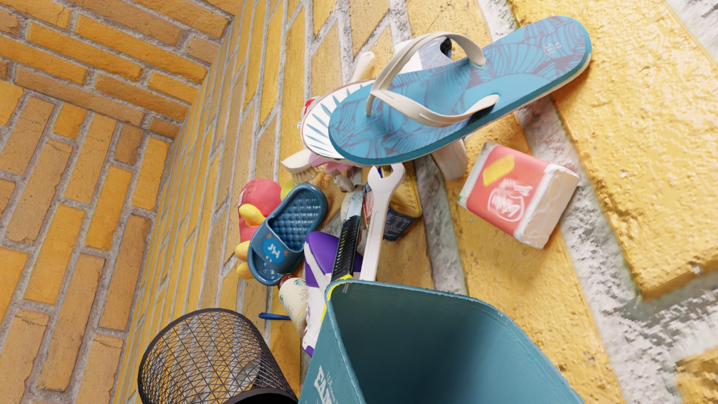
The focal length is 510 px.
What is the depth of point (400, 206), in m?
0.661
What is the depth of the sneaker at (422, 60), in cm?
63.7
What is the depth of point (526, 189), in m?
0.487
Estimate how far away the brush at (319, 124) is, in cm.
93.1
